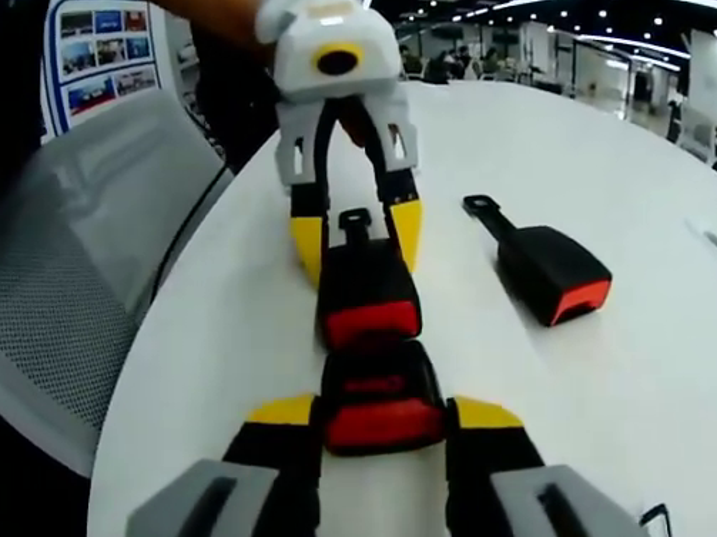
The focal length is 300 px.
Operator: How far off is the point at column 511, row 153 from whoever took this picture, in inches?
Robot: 14.4 in
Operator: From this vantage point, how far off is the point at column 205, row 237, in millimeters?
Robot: 282 mm
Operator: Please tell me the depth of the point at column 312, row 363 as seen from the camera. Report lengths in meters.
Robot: 0.154 m
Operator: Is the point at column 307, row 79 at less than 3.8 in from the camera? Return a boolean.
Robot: false
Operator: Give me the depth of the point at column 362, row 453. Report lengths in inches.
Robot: 4.1 in
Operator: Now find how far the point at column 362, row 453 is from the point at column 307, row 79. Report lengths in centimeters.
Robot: 19.6 cm
